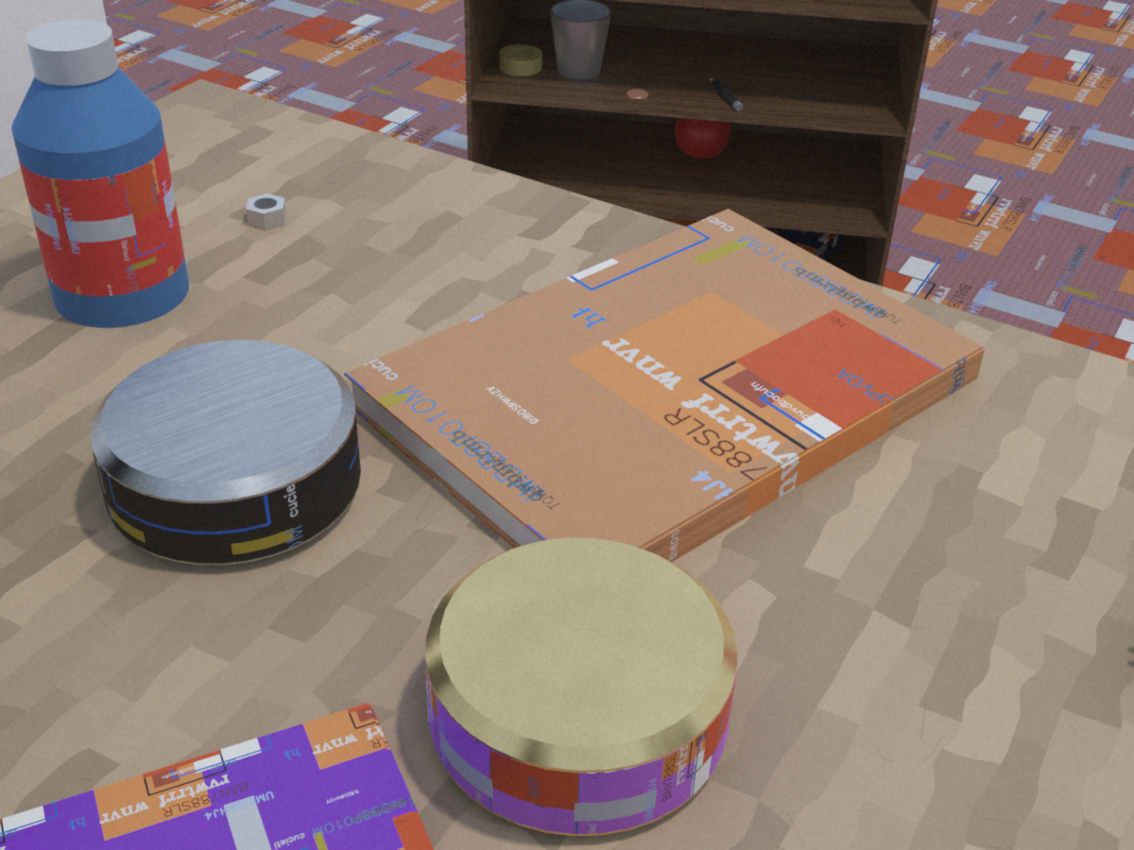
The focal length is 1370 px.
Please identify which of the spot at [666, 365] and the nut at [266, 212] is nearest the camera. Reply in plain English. The spot at [666, 365] is closer to the camera.
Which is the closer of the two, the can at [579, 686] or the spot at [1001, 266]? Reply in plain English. The can at [579, 686], by the look of it.
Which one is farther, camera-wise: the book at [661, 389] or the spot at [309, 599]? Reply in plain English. The book at [661, 389] is deeper.
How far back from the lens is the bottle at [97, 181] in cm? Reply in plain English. The bottle at [97, 181] sits about 50.5 centimeters away.
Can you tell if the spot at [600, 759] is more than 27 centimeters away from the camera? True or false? True
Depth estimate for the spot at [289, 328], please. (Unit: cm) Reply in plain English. Its depth is about 54.6 centimeters.
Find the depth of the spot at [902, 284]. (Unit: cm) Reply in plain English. The depth is 209.9 centimeters.
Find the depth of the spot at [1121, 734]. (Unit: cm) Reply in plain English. About 39.3 centimeters from the camera.
